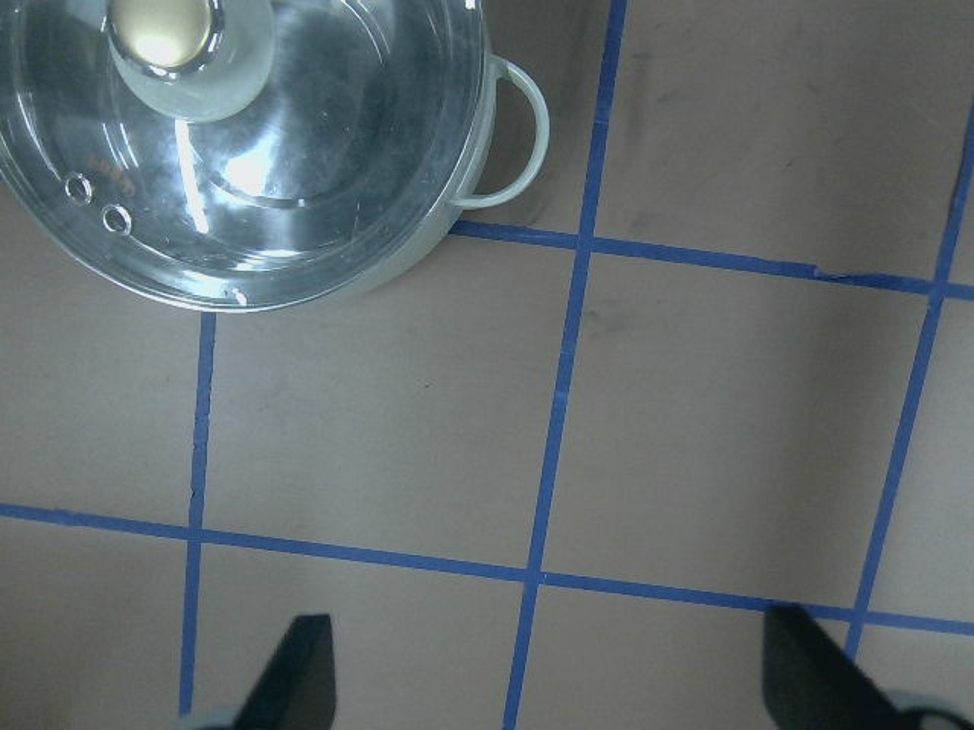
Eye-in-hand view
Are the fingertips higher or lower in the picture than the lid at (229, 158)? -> In the picture, the fingertips appear lower than the lid at (229, 158).
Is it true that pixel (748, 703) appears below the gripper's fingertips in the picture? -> Yes.
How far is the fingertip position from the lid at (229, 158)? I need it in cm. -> The lid at (229, 158) is located 30.9 cm from the end effector's fingertips.
